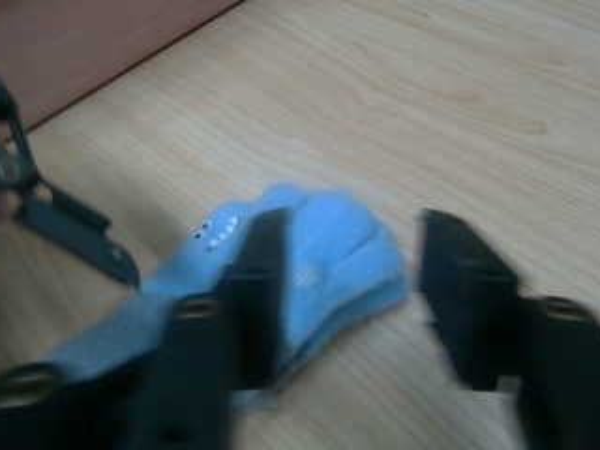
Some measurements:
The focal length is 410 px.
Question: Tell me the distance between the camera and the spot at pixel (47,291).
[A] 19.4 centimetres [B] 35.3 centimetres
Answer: A

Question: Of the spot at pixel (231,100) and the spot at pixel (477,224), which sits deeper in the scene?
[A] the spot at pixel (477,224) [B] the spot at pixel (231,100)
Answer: B

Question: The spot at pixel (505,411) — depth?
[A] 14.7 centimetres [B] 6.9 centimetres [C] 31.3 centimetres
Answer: A

